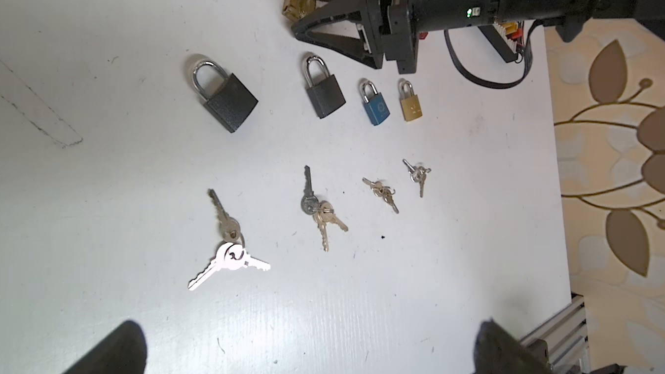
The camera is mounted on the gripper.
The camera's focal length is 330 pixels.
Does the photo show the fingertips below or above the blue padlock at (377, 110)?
Below
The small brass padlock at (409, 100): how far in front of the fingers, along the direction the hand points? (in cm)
Roughly 29 cm
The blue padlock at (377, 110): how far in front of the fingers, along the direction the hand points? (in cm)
Roughly 26 cm
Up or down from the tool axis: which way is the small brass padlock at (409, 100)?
Down
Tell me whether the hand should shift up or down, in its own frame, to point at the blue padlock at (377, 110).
Down
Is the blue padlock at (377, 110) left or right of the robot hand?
Right
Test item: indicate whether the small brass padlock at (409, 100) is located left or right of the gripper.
Right
